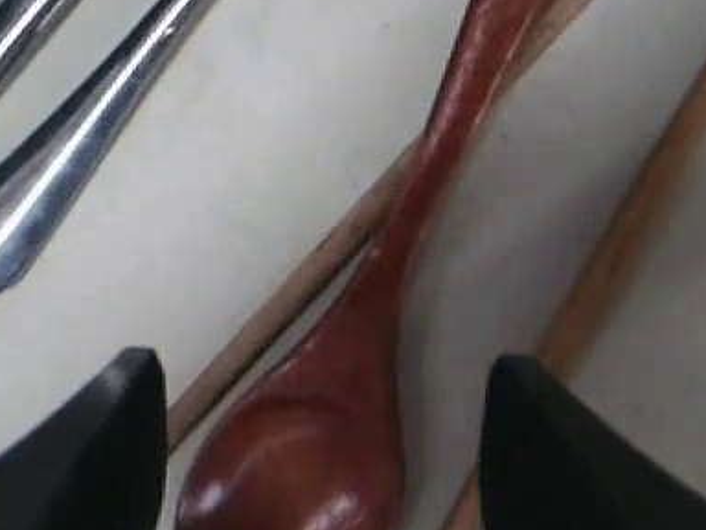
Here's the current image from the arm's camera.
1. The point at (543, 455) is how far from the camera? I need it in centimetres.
9.7
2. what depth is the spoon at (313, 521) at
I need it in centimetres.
16.6
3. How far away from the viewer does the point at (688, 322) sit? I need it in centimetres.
16.4
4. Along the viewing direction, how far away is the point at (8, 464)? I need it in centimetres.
8.8
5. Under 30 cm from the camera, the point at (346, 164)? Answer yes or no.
Yes.
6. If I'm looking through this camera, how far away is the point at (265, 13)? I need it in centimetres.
16.2
